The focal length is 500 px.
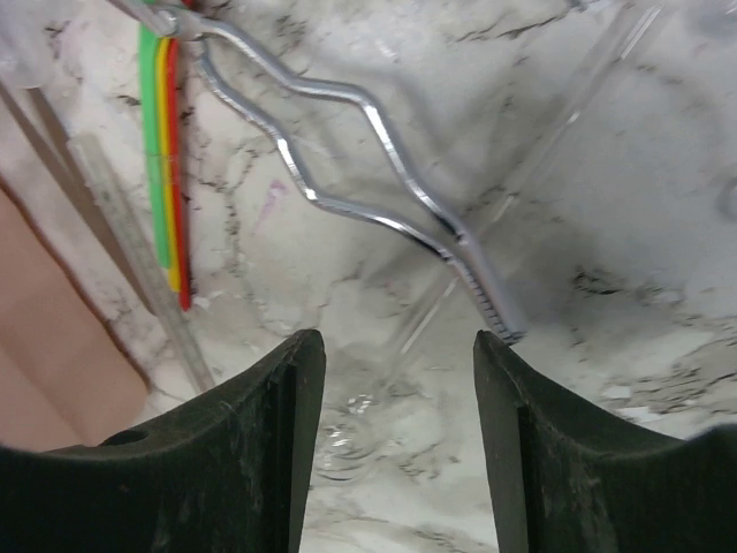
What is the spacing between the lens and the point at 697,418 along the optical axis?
143 mm

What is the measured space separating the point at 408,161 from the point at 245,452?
0.09 meters

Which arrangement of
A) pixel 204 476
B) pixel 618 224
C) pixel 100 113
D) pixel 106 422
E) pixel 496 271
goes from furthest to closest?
pixel 106 422, pixel 100 113, pixel 496 271, pixel 618 224, pixel 204 476

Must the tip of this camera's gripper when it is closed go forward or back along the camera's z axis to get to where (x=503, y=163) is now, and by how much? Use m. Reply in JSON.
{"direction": "back", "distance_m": 0.022}

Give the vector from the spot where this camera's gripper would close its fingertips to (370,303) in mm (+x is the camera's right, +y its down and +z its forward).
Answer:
(-8, -11, 22)

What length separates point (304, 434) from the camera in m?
0.12

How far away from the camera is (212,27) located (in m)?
0.14

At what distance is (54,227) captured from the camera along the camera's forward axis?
0.22 metres

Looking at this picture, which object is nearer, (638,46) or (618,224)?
(638,46)

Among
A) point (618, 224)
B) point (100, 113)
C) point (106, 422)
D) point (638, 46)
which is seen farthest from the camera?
point (106, 422)

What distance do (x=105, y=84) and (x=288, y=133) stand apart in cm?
6.7

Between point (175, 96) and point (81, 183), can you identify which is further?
point (81, 183)

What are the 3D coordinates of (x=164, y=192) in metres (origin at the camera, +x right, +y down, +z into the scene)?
(-0.067, -0.028, 0.172)

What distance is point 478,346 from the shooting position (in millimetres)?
136

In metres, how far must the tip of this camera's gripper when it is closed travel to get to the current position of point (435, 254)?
0.03

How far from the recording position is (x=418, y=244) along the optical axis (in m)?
0.15

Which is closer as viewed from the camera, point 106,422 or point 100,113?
point 100,113

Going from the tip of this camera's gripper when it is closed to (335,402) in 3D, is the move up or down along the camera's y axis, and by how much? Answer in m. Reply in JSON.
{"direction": "down", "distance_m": 0.032}

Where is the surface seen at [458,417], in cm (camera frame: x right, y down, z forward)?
(3.4, 5.3, 18.3)

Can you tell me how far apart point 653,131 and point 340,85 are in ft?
0.26

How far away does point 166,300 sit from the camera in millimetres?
214

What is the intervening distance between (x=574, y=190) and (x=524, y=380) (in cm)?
5.4

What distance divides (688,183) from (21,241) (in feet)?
0.78

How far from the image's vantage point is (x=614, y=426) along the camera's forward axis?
7.4 centimetres

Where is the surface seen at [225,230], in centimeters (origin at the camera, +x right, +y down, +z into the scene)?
(-5.0, -1.6, 18.1)

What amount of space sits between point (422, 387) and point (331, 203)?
0.08 metres

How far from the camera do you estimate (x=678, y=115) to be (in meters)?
0.10
